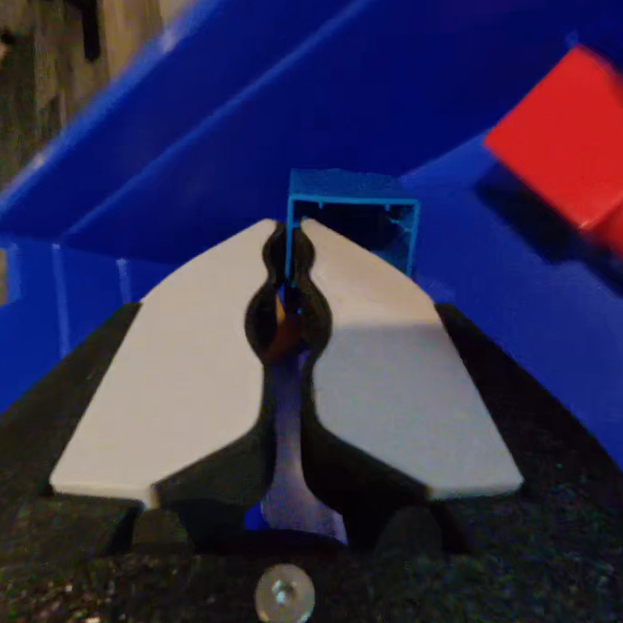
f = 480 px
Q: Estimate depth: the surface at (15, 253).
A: 16.5 cm from the camera.
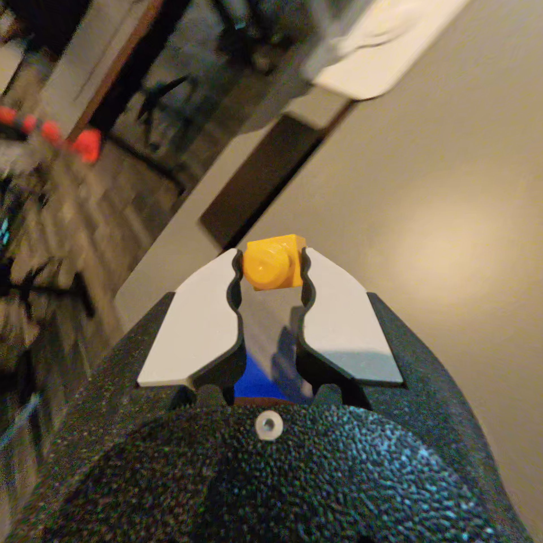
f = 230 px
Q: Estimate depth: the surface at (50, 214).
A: 277.6 cm from the camera.
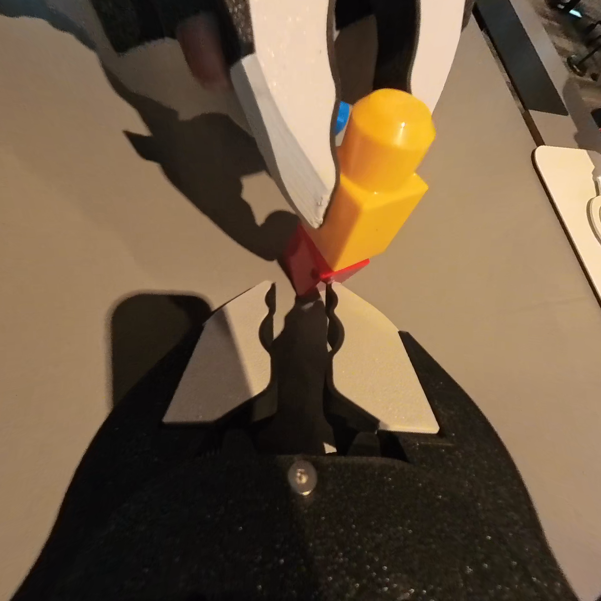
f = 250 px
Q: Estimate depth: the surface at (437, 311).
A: 19.1 cm from the camera.
